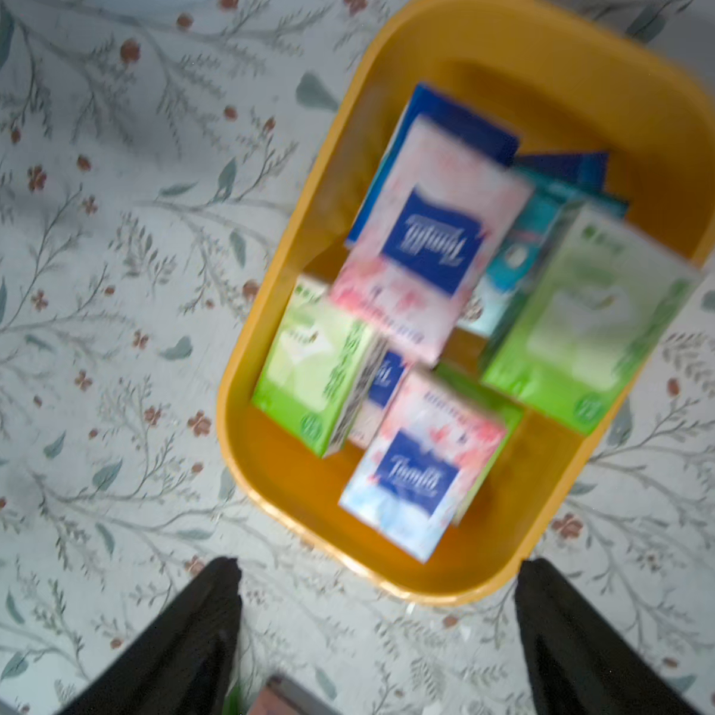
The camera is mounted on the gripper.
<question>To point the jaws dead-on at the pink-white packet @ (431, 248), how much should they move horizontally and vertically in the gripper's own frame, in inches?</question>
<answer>right: 0.7, up: 2.0</answer>
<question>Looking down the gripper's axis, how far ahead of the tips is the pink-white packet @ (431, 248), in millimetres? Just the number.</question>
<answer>96</answer>
